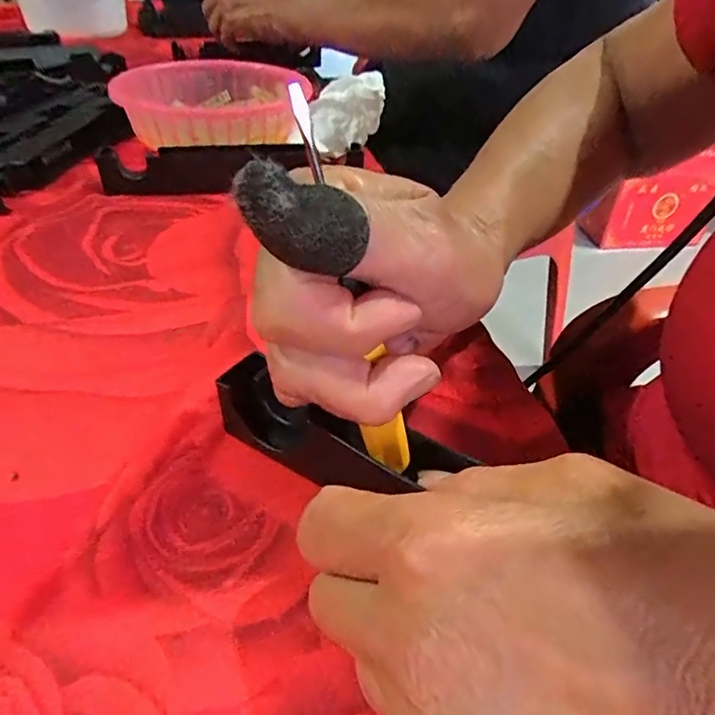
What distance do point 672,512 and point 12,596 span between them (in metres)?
0.190

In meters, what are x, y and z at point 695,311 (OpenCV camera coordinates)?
(0.141, -0.019, 0.230)

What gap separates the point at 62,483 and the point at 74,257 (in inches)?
7.12

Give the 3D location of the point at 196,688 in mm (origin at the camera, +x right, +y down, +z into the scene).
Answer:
(-46, 94, 155)

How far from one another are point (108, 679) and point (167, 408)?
0.341ft

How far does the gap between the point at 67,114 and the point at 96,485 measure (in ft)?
1.300

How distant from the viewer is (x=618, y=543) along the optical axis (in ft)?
0.384

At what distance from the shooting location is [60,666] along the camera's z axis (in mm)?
155

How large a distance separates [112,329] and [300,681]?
0.192 m

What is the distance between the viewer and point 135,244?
34.6cm

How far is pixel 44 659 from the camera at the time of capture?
0.155 m

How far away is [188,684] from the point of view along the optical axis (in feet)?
0.512

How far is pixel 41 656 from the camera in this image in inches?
6.10

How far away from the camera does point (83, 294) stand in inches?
11.94

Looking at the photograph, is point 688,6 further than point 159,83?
No

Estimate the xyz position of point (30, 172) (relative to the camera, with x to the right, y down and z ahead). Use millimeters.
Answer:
(-235, -133, 391)

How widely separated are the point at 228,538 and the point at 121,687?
0.053 meters

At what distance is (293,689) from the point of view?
0.156 m

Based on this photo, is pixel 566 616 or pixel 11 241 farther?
pixel 11 241

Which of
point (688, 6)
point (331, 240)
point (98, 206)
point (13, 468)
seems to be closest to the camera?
point (331, 240)

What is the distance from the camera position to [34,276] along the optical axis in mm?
312

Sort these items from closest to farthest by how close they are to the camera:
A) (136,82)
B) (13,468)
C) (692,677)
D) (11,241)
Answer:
(692,677) → (13,468) → (11,241) → (136,82)

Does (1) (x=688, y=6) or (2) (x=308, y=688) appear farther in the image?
(1) (x=688, y=6)
